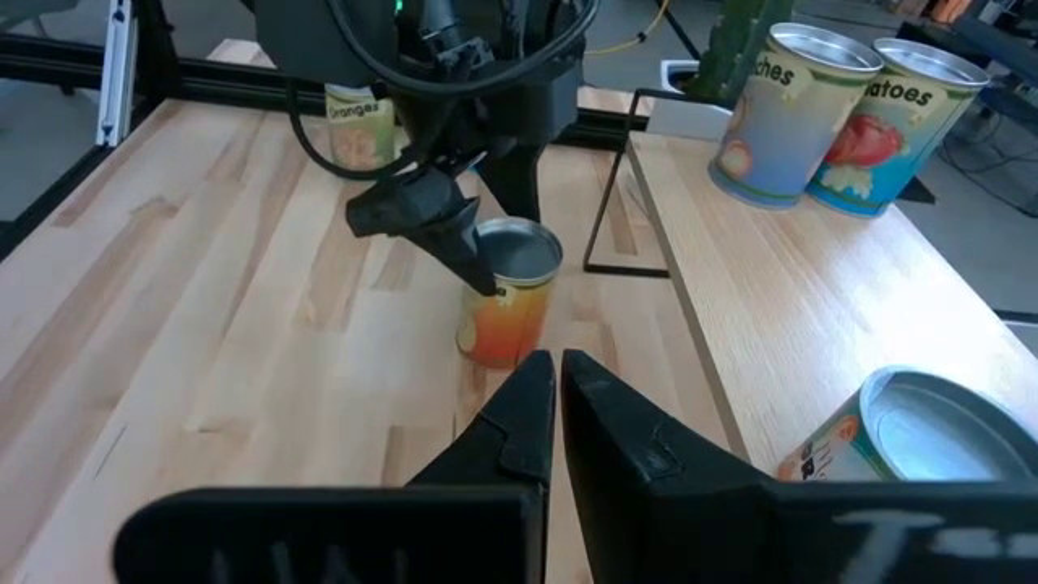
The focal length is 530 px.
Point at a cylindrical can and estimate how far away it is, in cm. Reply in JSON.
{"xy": [816, 67], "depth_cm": 30.0}
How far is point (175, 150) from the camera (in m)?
0.551
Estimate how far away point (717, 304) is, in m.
0.285
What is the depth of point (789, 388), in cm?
24.9
